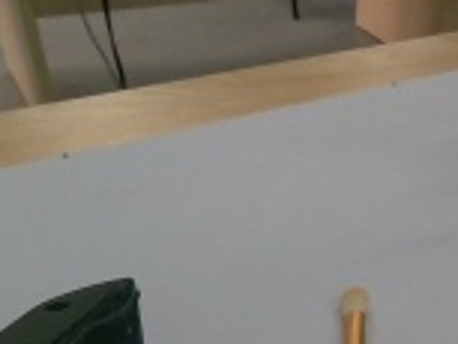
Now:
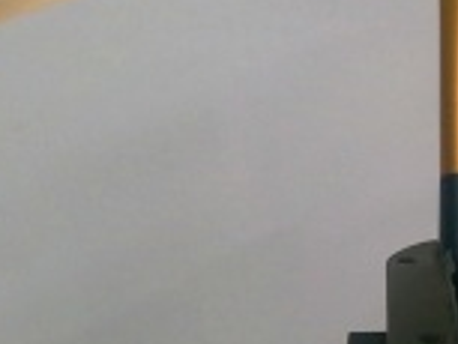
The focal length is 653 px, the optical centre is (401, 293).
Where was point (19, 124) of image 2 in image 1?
[124, 194]
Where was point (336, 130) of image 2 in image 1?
[344, 205]
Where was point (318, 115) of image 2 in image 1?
[331, 197]
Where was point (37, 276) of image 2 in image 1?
[125, 271]
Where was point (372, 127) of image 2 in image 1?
[369, 205]
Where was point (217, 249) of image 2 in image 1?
[253, 263]
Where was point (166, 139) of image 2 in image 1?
[223, 205]
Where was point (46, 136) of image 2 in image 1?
[141, 200]
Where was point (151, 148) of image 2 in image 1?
[213, 209]
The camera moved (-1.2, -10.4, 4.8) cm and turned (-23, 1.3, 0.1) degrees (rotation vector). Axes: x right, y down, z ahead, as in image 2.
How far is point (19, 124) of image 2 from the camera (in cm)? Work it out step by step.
In image 1: (124, 194)
Lens distortion: small
With the camera's turn undone = (124, 194) rotated by (23, -1.3, -0.1) degrees = (59, -111)
Shift in y = -111 - 124 = -235 px
Pixels from centre = -111 - 293 = -404 px
Depth = (focal length * move down - pixels from centre * move ahead) / shift = (653 * (-10.4) - (-404) * 4.8) / (-235) = (-6791.2 - (-1939.2)) / (-235) = -4852 / (-235) = 20.6 cm
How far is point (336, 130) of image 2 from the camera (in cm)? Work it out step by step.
In image 1: (344, 205)
Lens distortion: small
With the camera's turn undone = (344, 205) rotated by (23, -1.3, -0.1) degrees = (319, -95)
Shift in y = -95 - 130 = -225 px
Pixels from centre = -95 - 293 = -388 px
Depth = (focal length * move down - pixels from centre * move ahead) / shift = (653 * (-10.4) - (-388) * 4.8) / (-225) = (-6791.2 - (-1862.4)) / (-225) = -4928.8 / (-225) = 21.9 cm
